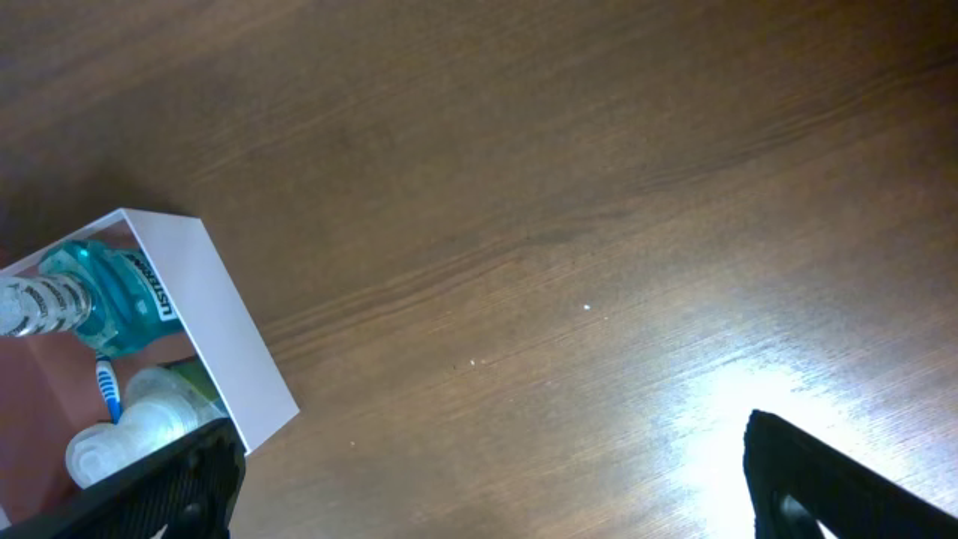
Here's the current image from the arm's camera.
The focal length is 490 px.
How far forward until the jaws are level with the bottle at pixel (98, 297)? Answer in inches. Number only. Answer: 7.0
quick check: the bottle at pixel (98, 297) left or right of the tool tip Answer: left
